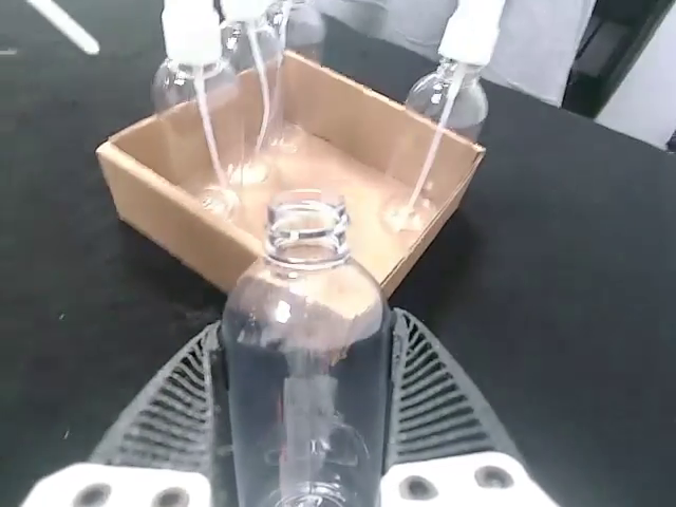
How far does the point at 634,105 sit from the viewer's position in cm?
131.9

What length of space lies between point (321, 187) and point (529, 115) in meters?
0.190

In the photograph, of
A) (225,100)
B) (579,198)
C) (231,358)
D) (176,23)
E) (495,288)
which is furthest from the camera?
(579,198)

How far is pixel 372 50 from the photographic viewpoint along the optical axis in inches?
16.09

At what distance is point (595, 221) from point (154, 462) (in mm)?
314

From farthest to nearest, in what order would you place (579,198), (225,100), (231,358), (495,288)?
(579,198), (495,288), (225,100), (231,358)

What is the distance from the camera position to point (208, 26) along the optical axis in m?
0.195

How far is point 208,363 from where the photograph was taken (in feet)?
0.353

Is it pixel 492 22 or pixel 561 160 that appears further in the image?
pixel 561 160

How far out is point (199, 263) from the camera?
24.5 cm

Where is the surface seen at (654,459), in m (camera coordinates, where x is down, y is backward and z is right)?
(0.099, -0.223, 0.151)

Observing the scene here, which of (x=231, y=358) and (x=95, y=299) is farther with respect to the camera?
(x=95, y=299)

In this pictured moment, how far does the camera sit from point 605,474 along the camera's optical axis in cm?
21.7

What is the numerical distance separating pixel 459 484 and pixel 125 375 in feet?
0.596

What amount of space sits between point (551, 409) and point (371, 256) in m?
0.120

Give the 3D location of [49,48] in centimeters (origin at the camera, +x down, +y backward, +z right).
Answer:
(-14.4, -34.6, -20.4)

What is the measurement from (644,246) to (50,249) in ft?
1.151

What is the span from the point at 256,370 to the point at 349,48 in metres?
0.354

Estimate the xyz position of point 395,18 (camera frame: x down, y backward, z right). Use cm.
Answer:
(-25.7, -53.9, 7.1)

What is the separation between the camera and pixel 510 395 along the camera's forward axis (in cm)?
23.4

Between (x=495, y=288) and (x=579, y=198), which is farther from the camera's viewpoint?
(x=579, y=198)

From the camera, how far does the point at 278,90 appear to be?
0.280 m

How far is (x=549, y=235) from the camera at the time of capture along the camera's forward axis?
0.993 feet
